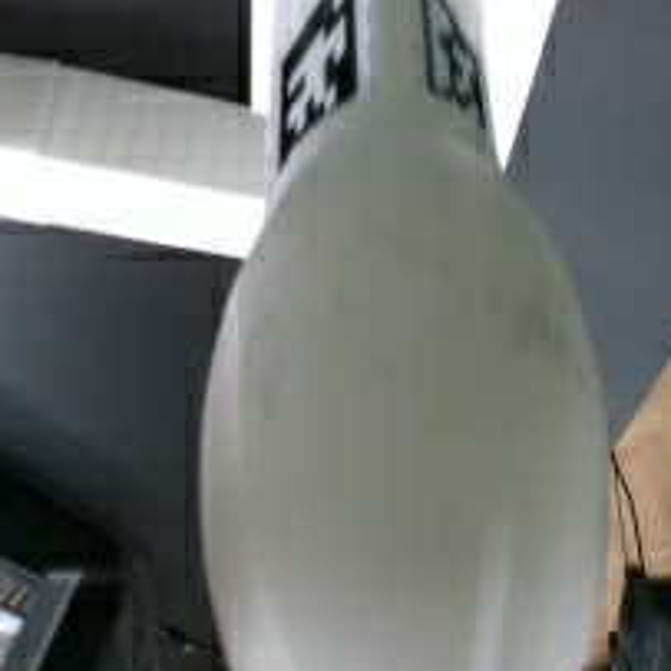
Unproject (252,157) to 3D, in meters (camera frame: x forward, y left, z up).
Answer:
(0.203, 0.032, 0.039)

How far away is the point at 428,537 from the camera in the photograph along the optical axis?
0.06 m

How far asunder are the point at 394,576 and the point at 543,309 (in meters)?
0.03

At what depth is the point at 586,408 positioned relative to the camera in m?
0.07

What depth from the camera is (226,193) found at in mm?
198

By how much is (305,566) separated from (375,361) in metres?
0.01

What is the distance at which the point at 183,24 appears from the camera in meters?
0.20

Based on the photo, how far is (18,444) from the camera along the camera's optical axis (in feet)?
1.10

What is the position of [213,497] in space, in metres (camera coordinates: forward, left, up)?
(0.068, 0.016, -0.012)

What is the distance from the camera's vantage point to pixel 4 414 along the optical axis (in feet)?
1.05

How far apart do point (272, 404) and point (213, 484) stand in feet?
0.04

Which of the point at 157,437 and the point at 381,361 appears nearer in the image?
the point at 381,361

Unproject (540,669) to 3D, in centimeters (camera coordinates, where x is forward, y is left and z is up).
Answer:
(6.0, -2.3, -2.2)

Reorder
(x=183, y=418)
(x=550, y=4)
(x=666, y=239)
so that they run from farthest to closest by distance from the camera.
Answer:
(x=183, y=418), (x=666, y=239), (x=550, y=4)

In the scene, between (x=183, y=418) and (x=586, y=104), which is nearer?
(x=586, y=104)

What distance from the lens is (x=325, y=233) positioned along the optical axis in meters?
0.07

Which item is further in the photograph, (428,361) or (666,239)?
(666,239)

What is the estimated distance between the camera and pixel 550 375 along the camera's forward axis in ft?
0.20

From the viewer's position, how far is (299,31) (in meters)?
0.10

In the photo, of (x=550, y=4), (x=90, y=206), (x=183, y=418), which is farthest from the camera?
(x=183, y=418)

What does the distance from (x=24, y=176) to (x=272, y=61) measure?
0.429 feet

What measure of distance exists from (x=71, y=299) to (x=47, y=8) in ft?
0.33
